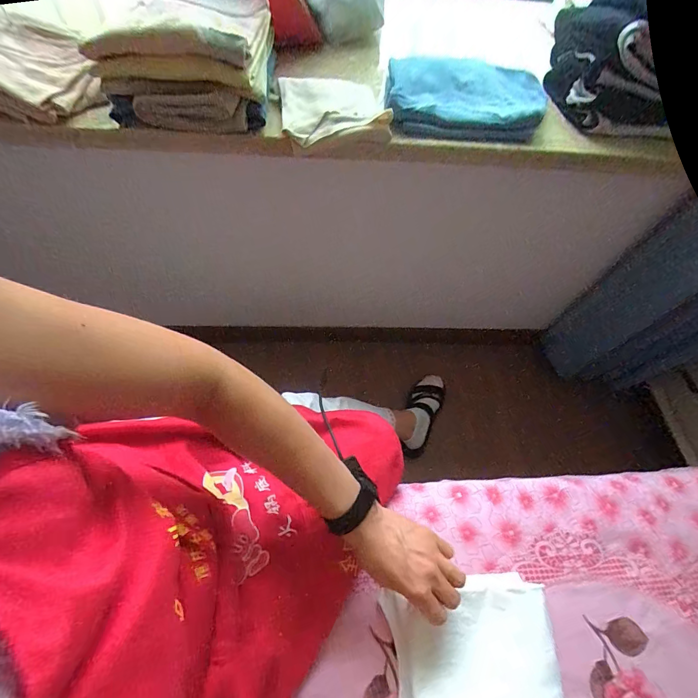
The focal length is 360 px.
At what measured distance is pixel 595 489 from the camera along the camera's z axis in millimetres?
553

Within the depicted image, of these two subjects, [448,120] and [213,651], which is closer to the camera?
[213,651]

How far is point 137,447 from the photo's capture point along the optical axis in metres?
0.445

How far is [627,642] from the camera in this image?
0.454 m

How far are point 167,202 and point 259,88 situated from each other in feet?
0.853

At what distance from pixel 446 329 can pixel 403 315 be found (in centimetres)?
15.6

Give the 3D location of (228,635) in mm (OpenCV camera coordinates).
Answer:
(-120, 284, 361)

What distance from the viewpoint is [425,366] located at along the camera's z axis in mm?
1139

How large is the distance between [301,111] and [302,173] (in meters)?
0.094

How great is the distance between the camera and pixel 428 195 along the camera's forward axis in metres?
0.725

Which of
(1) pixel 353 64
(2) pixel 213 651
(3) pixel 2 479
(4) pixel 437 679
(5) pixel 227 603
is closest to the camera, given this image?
(3) pixel 2 479

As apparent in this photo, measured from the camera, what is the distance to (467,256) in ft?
3.018

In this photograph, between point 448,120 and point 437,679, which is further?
point 448,120

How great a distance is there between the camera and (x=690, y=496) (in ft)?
1.785

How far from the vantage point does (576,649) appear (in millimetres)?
448

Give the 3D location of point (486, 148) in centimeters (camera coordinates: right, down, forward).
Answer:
(23.7, -34.4, 62.5)

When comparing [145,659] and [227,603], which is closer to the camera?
[145,659]

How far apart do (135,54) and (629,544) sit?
877 millimetres

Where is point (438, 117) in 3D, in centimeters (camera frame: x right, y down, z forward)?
(14.5, -37.5, 59.0)

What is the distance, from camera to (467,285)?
101.5 centimetres

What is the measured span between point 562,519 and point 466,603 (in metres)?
0.188

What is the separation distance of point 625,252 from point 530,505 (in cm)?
73.4

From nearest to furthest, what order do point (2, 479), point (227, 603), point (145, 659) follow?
point (2, 479) → point (145, 659) → point (227, 603)
